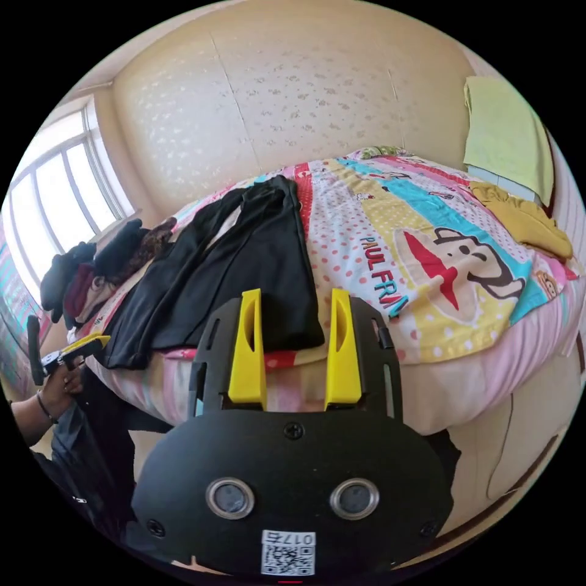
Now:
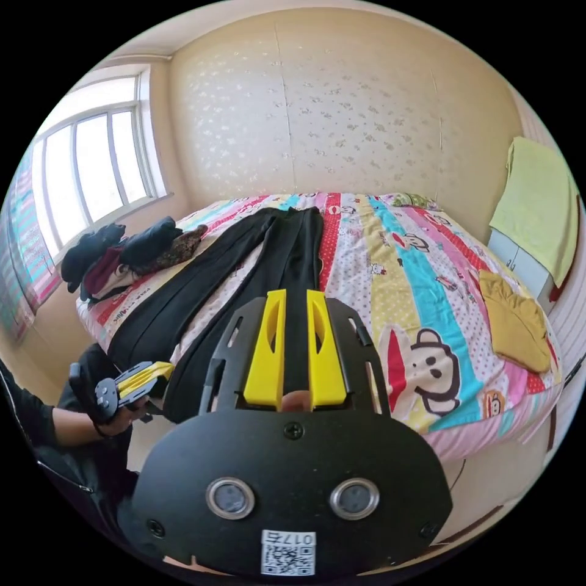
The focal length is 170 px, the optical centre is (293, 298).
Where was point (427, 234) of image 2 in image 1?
[405, 170]
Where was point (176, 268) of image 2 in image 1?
[149, 263]
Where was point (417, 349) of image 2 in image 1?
[442, 243]
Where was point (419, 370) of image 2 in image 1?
[457, 259]
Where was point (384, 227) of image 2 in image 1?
[359, 172]
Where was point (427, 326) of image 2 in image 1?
[441, 226]
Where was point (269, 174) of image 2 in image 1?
[231, 163]
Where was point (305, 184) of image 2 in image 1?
[269, 163]
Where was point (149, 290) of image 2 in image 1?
[124, 290]
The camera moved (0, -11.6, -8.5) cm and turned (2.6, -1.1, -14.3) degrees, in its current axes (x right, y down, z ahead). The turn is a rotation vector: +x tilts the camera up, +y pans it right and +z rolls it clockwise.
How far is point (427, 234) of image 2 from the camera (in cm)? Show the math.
Match in image 1: (405, 170)
Lens distortion: too large to triangulate
Estimated depth: about 69.1 cm
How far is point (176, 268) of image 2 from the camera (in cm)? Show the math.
Match in image 1: (149, 263)
Lens distortion: too large to triangulate
Estimated depth: about 59.6 cm
